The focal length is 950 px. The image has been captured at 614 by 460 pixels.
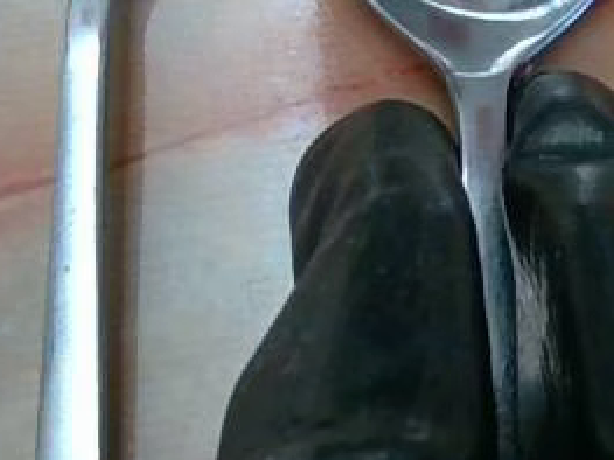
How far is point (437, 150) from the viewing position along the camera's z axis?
0.09 metres

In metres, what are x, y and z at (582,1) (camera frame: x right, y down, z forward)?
(0.035, -0.030, 0.118)

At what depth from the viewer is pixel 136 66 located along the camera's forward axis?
10.7 cm

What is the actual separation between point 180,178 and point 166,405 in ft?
0.08

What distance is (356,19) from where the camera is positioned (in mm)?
110

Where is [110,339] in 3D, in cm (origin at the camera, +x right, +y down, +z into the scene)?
(-1.9, 1.1, 9.5)

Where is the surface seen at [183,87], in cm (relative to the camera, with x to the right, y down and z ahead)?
(-1.3, -1.5, 10.6)

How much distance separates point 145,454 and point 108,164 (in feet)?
0.10

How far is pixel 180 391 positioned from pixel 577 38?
0.06m

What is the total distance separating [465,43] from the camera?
114mm

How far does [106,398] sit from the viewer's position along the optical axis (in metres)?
0.09

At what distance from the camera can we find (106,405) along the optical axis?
9.2cm

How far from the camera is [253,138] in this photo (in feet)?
0.34

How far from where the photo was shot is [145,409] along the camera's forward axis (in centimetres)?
9.3

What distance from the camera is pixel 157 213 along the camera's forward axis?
0.330ft
